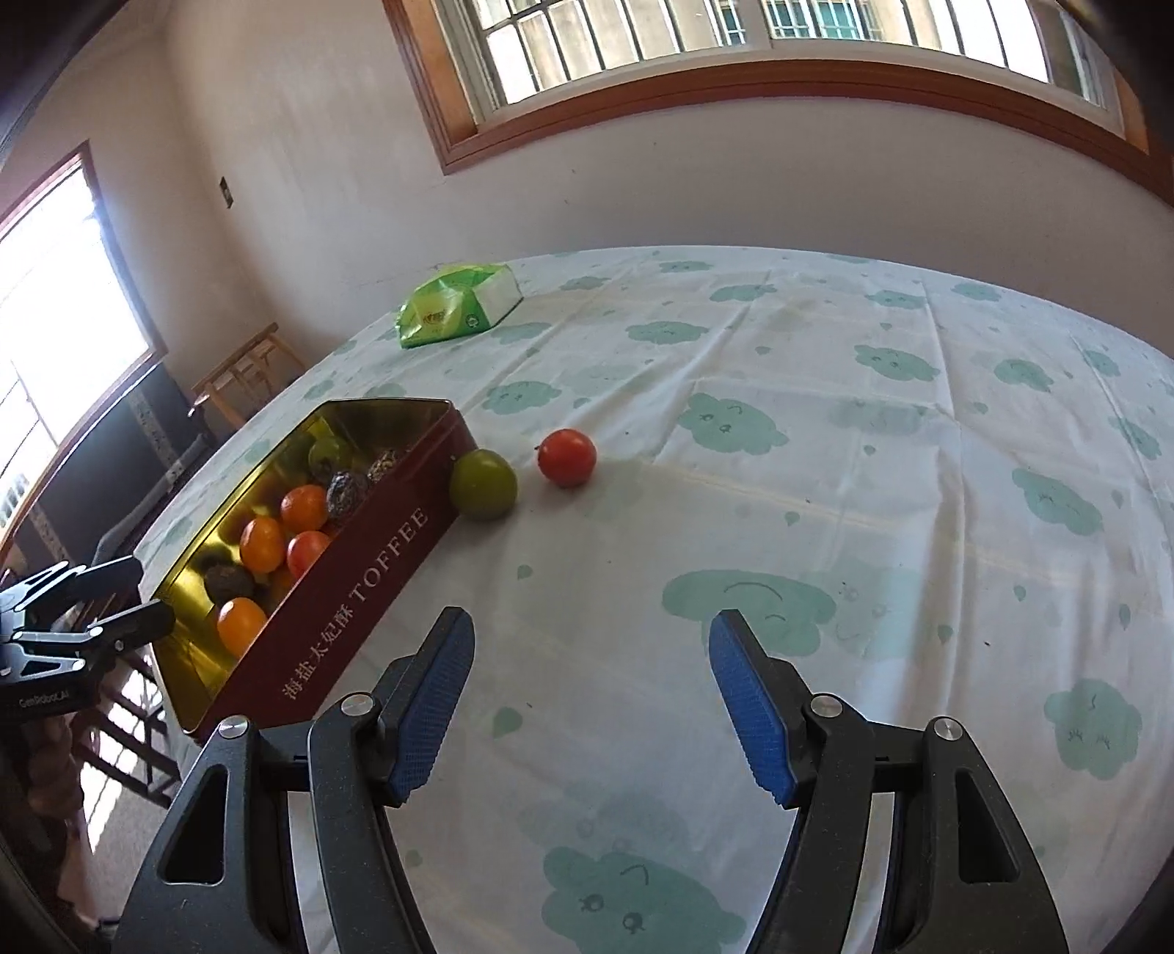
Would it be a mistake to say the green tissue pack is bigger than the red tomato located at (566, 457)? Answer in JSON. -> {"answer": "no"}
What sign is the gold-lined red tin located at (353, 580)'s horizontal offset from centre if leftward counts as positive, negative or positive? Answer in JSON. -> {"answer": "positive"}
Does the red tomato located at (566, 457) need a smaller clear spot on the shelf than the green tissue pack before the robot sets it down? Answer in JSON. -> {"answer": "yes"}
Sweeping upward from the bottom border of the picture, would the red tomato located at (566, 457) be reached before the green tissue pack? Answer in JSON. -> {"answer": "yes"}
